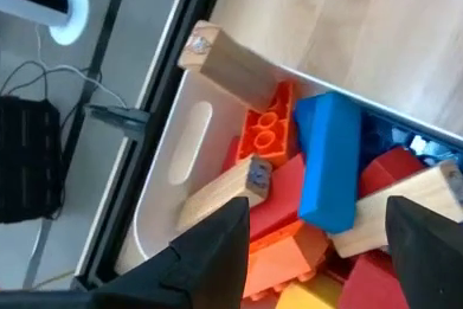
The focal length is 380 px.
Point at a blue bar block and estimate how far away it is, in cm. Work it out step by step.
Pixel: (329, 188)
Opposite edges: (305, 160), (357, 165)
Size in the image = sqrt((357 - 305)**2 + (165 - 160)**2) = 52 px
True size ~ 2.7 cm
Distance from the camera = focal length * true size / size in the image = 380 * 2.7 / 52 = 19.7 cm
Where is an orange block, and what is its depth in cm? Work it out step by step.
Pixel: (287, 253)
Opposite edges: (269, 235), (291, 280)
Size in the image = sqrt((291 - 269)**2 + (280 - 235)**2) = 50 px
True size ~ 2.4 cm
Distance from the camera = focal length * true size / size in the image = 380 * 2.4 / 50 = 18.2 cm
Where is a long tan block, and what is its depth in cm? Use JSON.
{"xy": [437, 188], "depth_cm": 16.0}
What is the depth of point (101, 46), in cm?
171.0
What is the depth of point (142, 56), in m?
1.576
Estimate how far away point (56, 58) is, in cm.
188.3
